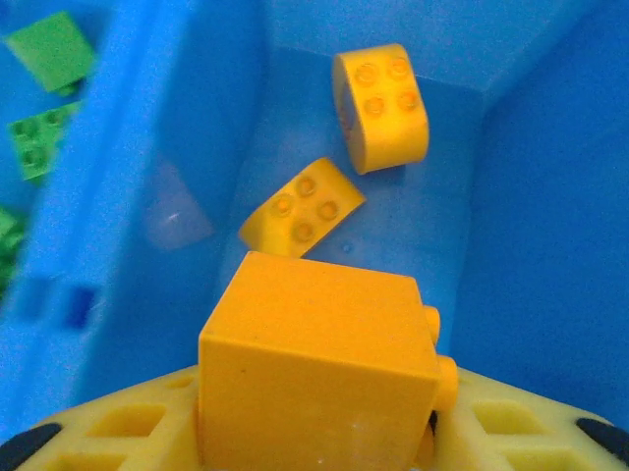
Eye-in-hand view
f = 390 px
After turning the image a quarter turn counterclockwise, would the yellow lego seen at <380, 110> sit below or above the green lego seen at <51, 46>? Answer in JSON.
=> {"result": "above"}
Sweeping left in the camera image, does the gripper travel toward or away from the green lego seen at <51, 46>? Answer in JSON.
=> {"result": "toward"}
